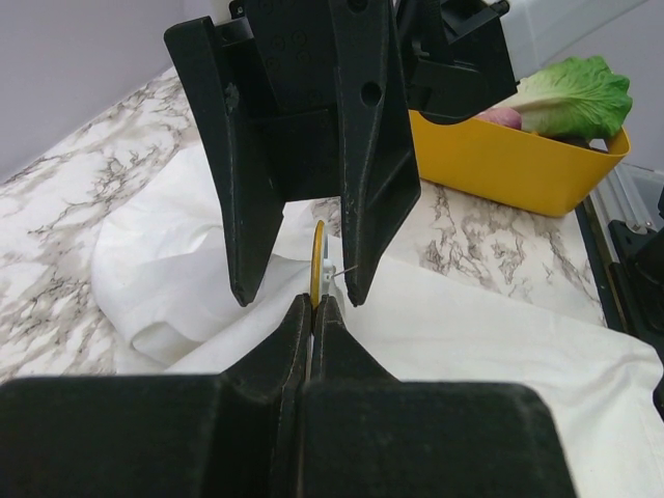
How much distance separates the camera from pixel (285, 238) in inches? Number only.

18.3

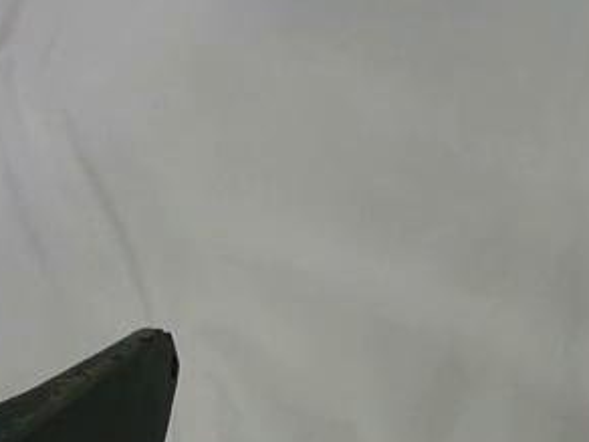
How much distance separates the camera from pixel (17, 432) in inches? Number only.

4.0

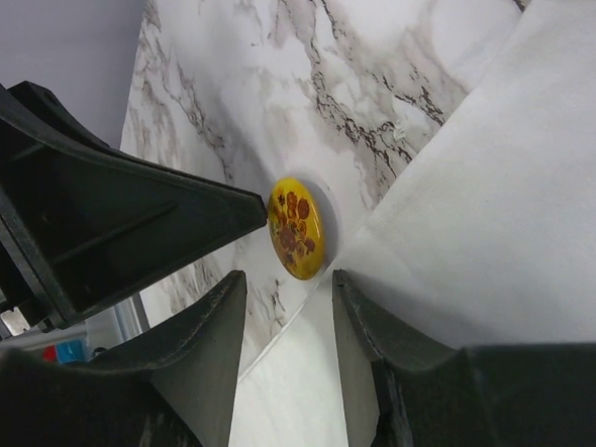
How much distance separates the camera from pixel (36, 271) in inches? Number only.

5.6

